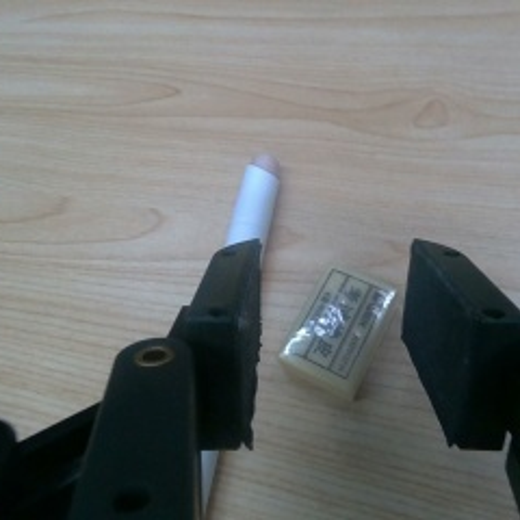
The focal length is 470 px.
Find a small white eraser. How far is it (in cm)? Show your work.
Position in the image: (339, 332)
Edges: (314, 382), (366, 277)
Apparent size = sqrt((366 - 314)**2 + (382 - 277)**2) = 117 px
Real size ~ 3.2 cm
Distance = focal length * real size / apparent size = 470 * 3.2 / 117 = 12.9 cm
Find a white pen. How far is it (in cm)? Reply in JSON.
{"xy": [252, 213], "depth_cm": 15.1}
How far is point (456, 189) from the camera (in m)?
0.16
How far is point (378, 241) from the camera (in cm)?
15.2
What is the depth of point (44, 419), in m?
0.14
